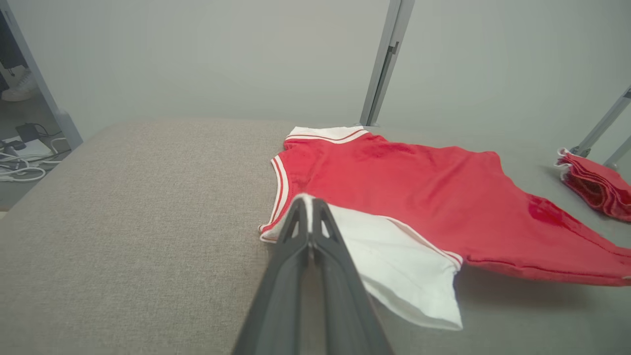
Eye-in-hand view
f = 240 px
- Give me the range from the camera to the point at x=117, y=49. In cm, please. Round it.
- Close to 64 centimetres.
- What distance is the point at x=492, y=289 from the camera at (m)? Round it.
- Its depth is about 0.27 metres.
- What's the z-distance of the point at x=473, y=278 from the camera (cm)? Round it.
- It's about 28 centimetres away.
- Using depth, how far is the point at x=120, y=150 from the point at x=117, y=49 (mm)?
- About 466 millimetres, straight-line.
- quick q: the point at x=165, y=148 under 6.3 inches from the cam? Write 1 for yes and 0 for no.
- 0
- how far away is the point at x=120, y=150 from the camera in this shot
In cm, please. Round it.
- That's 39 centimetres.
